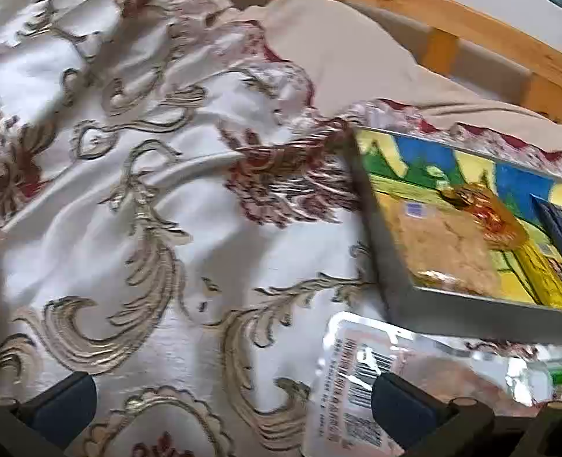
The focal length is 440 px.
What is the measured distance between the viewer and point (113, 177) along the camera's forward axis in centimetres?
24.3

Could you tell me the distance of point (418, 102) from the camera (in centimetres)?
53.6

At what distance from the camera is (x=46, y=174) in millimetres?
262

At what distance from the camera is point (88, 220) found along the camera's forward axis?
22.3 cm

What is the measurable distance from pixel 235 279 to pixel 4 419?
0.17 m

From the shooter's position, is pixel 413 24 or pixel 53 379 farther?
pixel 413 24

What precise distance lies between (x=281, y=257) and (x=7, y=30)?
0.29 meters

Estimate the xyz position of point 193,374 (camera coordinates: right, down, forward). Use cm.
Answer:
(-3.6, 6.1, 17.3)

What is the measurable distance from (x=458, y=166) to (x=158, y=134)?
319 mm

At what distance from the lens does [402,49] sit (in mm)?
578

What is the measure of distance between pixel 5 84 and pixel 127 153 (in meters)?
0.09

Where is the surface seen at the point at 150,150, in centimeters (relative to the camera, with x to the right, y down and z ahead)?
(-8.3, -5.2, 26.9)

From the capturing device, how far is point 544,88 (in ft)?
1.96

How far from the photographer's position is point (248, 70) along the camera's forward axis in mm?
435

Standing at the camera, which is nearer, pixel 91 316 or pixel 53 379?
pixel 53 379

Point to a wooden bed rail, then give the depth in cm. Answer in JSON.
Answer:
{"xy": [463, 13], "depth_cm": 57.3}

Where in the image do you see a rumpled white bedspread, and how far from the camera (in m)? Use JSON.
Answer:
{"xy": [92, 169], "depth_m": 0.239}

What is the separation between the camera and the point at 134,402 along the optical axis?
15.5cm
